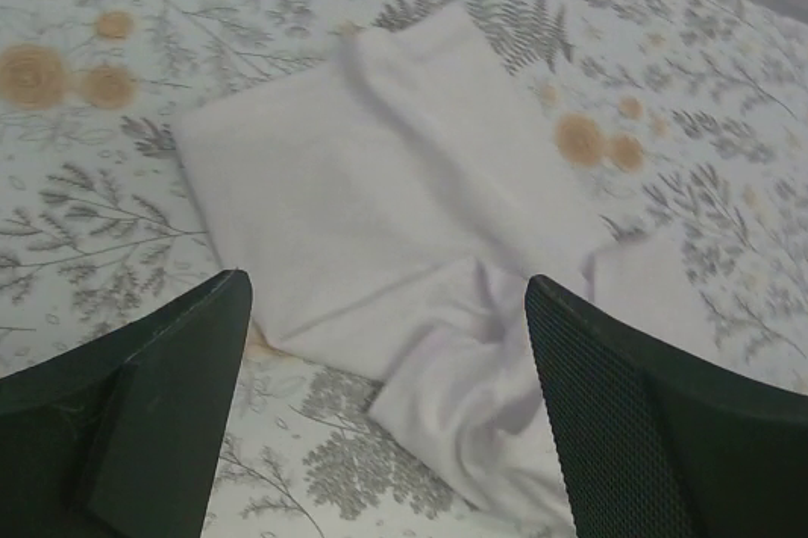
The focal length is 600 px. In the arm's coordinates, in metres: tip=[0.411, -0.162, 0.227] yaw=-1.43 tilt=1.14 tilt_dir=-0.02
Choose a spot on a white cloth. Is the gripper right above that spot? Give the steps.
White cloth: pixel (388, 188)
Spot straight below the gripper: (263, 326)
Error right in the image ≈ 0.074 m
Error up in the image ≈ 0.089 m
Image right, in the arm's axes = (cos(yaw), sin(yaw)) = (cos(-1.43), sin(-1.43)) = (0.140, -0.990)
Image up, in the arm's axes = (-sin(yaw), cos(yaw)) = (0.990, 0.140)
Move = error right × image right + error up × image up = 0.074 × (0.140, -0.990) + 0.089 × (0.990, 0.140) = (0.098, -0.061) m
New position = tip + move = (0.411, -0.162) + (0.098, -0.061) = (0.509, -0.223) m
Distance to move = √(0.098² + (-0.061)²) = 0.115 m
Lined up (within 0.02 m)? 0.115 ≥ 0.02, so no
